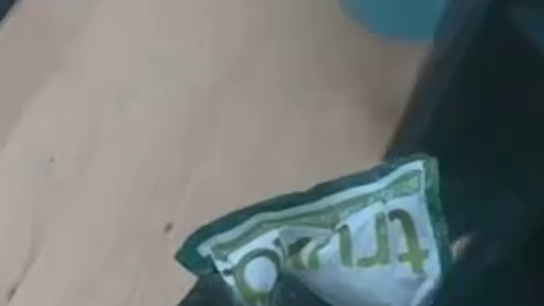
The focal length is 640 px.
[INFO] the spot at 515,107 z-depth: 0.13 m
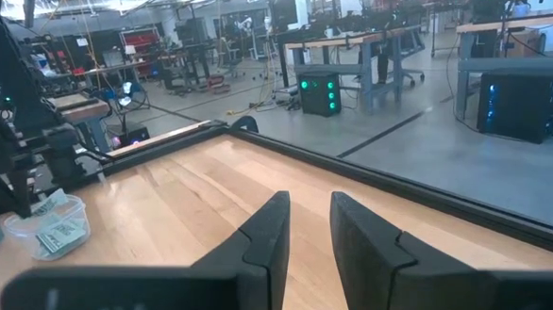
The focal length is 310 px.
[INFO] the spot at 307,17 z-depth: 3.46 m
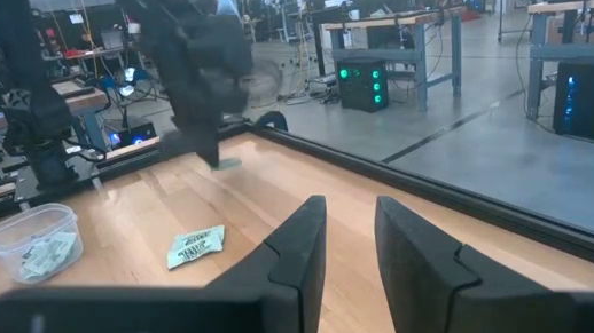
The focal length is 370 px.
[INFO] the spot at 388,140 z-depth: 2.93 m
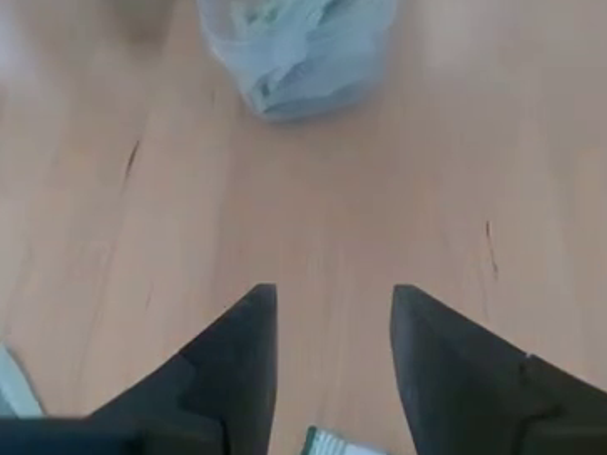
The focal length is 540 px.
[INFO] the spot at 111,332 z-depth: 0.22 m
